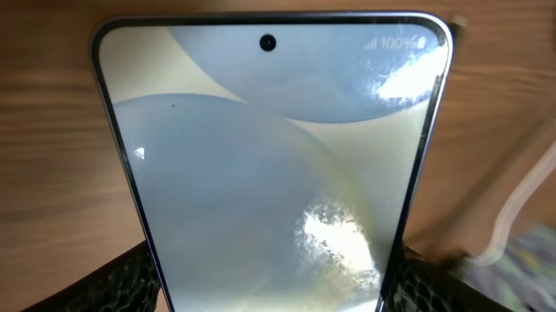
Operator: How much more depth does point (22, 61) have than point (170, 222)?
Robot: 0.035 meters
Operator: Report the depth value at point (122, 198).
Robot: 0.173 meters
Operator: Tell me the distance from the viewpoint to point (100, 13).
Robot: 0.119 meters
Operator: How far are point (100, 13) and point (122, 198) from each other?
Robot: 0.104 meters
